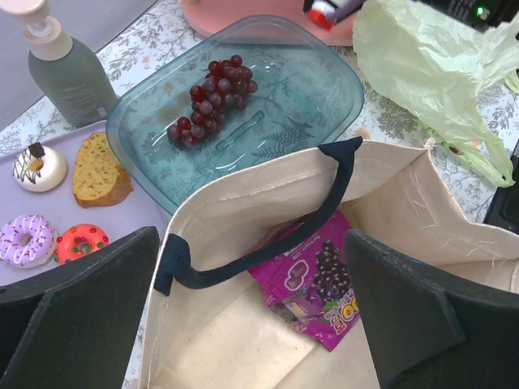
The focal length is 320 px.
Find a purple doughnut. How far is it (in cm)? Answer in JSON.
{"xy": [27, 238], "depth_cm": 42.1}
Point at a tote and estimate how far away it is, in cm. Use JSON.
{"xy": [213, 335], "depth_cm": 42.0}
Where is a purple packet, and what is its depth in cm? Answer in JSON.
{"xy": [305, 284], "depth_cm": 38.9}
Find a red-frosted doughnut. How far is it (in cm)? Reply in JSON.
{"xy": [82, 239], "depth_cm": 41.5}
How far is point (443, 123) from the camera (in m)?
0.489
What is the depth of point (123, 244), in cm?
11.7
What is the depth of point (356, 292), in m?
0.134
